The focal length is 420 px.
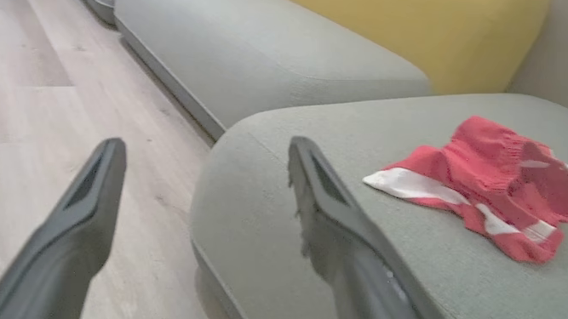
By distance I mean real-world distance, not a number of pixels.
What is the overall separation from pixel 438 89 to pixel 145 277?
971mm

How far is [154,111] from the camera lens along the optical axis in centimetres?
124.4

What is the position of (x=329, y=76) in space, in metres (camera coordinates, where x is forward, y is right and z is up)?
(0.952, 0.102, 0.190)

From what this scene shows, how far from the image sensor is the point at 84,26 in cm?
166.9

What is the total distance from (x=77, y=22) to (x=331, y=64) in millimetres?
1308

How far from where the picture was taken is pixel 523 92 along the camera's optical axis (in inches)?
54.54

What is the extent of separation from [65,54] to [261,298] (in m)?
1.25

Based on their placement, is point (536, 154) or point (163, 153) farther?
point (163, 153)

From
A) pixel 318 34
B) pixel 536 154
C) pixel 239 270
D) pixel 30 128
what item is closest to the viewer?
pixel 536 154

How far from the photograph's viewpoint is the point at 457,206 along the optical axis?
0.53 metres

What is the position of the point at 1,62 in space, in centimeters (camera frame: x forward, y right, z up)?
(119.8, -91.3, 30.6)

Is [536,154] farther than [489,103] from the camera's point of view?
No

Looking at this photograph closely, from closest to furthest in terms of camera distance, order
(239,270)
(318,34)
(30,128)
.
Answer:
(239,270), (30,128), (318,34)

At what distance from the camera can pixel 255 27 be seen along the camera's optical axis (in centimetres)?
107.1

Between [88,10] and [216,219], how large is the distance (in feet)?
5.62

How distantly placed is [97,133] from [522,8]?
121.7 cm

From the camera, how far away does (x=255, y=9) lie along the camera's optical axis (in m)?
1.22

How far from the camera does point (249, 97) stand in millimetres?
985

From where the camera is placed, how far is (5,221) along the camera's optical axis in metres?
0.73

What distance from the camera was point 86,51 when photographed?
1.48 metres

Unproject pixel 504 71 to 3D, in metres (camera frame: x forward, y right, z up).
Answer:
(1.317, 0.652, 0.268)

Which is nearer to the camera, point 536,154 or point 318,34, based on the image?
point 536,154

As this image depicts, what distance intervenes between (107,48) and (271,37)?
860 mm
